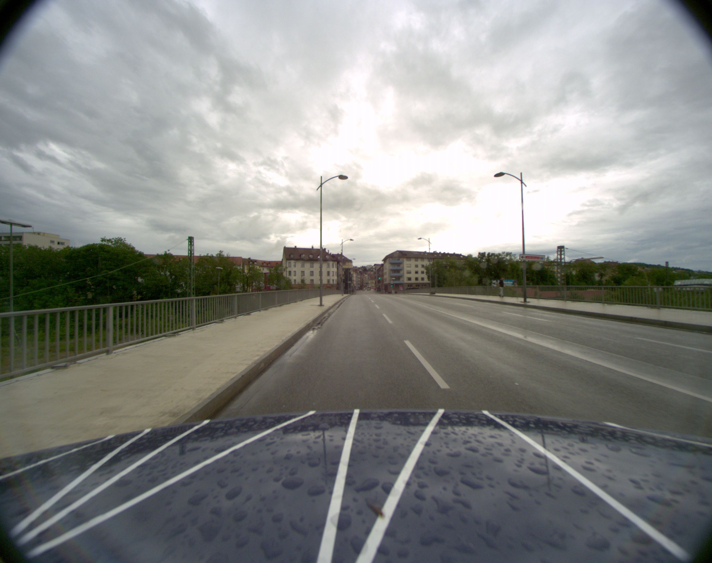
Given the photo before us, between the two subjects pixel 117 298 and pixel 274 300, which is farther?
pixel 117 298

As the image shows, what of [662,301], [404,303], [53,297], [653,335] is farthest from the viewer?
[53,297]

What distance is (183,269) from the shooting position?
7044 centimetres

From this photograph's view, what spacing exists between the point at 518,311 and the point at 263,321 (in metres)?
13.2

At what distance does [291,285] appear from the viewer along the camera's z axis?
79.2 meters

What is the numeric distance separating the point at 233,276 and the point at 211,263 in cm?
958

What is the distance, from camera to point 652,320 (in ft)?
29.6

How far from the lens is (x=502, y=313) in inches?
488

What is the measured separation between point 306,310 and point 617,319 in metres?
14.1

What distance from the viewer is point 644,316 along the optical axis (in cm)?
980

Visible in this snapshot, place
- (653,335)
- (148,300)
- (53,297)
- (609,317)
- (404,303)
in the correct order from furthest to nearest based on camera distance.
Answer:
(148,300), (53,297), (404,303), (609,317), (653,335)

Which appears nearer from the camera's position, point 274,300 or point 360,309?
point 274,300

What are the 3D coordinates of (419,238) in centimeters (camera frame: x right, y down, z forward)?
(941, -696, 3823)

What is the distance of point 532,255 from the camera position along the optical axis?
53.1 feet

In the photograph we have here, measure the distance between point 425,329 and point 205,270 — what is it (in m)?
77.2

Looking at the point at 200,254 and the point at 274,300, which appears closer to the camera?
the point at 274,300

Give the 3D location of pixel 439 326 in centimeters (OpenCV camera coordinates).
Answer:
(298, 152, 904)

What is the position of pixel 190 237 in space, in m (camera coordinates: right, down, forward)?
(-16.97, -4.74, 25.41)

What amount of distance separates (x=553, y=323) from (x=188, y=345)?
12242 millimetres

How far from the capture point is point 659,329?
846 centimetres

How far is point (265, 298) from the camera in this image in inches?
515

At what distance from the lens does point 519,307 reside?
1600 centimetres

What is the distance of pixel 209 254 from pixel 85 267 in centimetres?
2452
